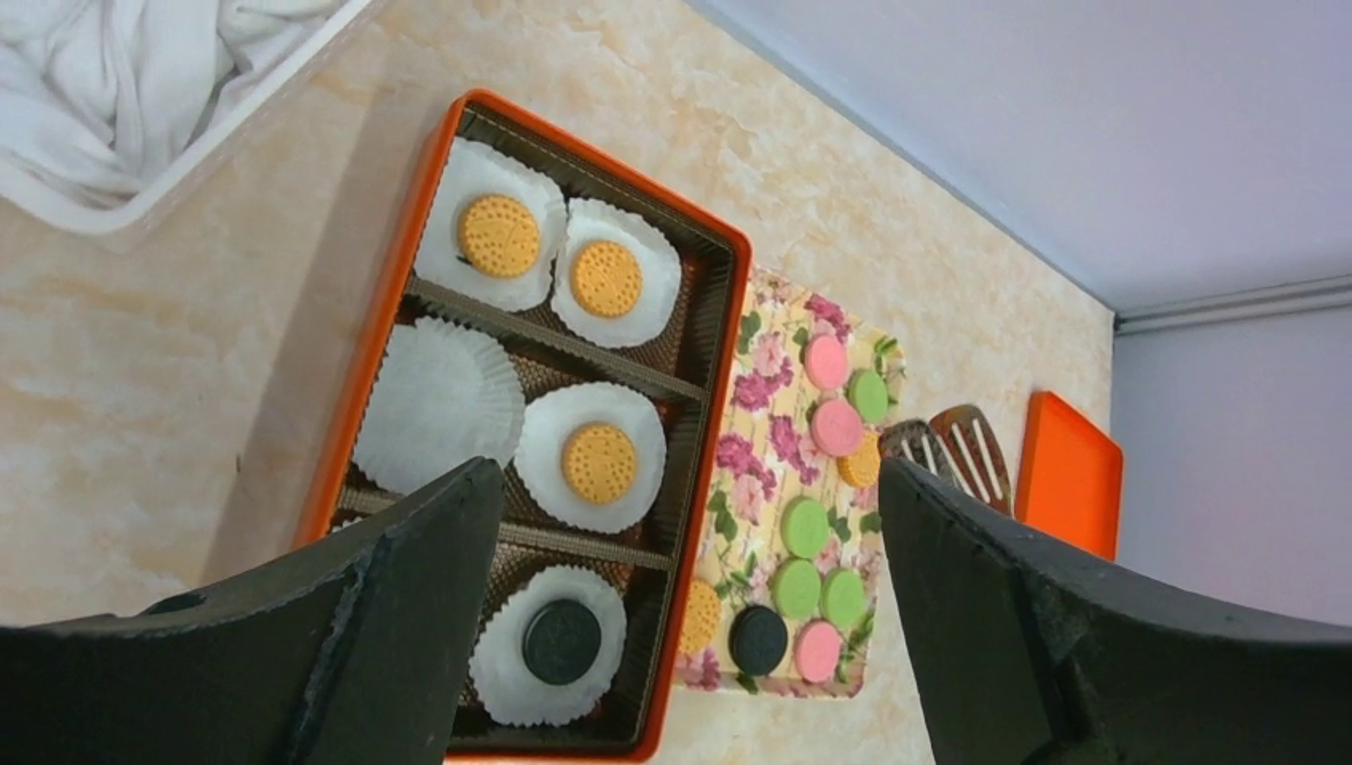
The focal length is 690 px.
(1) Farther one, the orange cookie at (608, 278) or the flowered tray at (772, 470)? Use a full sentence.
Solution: Of the orange cookie at (608, 278) and the flowered tray at (772, 470), the one with the larger depth is the flowered tray.
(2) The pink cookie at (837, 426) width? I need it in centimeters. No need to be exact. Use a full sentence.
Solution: The pink cookie at (837, 426) has a width of 5 cm.
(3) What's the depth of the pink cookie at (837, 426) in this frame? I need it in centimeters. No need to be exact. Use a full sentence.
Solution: The pink cookie at (837, 426) appears at a camera distance of 54 cm.
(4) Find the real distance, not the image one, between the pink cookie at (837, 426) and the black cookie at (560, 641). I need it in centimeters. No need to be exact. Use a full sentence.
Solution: The estimated distance from the black cookie at (560, 641) to the pink cookie at (837, 426) is 27 cm.
